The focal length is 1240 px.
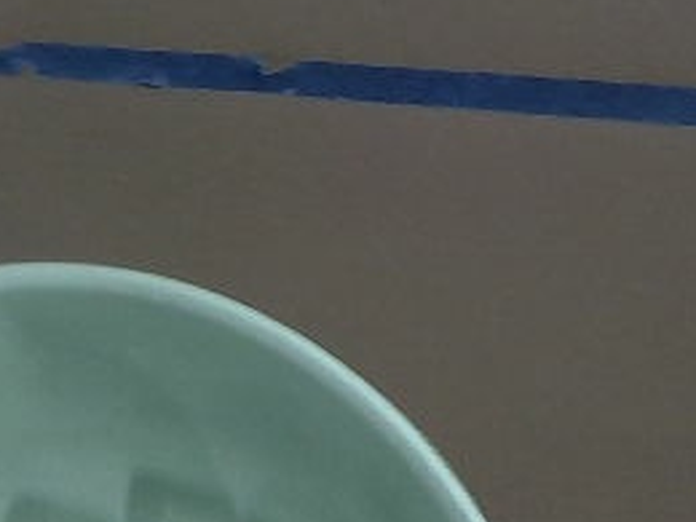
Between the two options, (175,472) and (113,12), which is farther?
(113,12)

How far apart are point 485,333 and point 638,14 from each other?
9.0 centimetres

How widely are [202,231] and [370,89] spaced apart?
0.196 feet

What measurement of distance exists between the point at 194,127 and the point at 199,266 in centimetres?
3.8

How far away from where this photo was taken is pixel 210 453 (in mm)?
217

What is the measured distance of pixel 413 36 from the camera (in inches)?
12.69

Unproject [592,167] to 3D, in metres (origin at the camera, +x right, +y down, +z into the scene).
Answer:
(0.062, -0.024, 0.311)

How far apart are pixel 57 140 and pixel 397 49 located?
0.099 m

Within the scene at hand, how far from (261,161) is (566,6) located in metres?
0.091

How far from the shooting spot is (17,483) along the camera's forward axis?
219mm

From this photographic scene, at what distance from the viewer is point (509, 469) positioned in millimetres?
317

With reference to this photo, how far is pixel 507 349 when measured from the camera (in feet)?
1.040

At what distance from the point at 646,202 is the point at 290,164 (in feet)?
0.310

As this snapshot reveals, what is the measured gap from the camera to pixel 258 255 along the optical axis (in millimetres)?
334

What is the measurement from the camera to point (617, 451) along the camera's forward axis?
310mm

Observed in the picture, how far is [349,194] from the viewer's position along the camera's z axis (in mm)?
328

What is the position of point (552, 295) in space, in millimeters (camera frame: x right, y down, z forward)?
(52, 9, 314)

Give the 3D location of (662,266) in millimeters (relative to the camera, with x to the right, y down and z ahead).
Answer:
(79, 2, 306)

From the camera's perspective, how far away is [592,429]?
1.023ft
